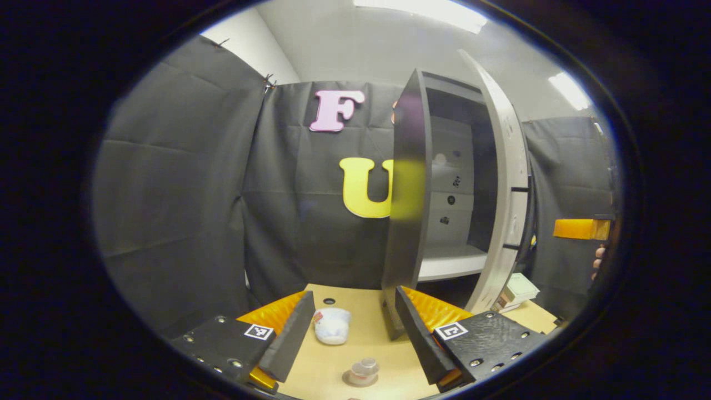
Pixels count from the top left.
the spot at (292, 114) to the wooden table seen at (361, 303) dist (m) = 1.142
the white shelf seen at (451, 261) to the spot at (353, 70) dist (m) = 1.800
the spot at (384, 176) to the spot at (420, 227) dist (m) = 0.504
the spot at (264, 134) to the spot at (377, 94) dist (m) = 0.673
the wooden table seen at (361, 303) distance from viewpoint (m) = 0.712
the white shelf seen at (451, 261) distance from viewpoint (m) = 0.482
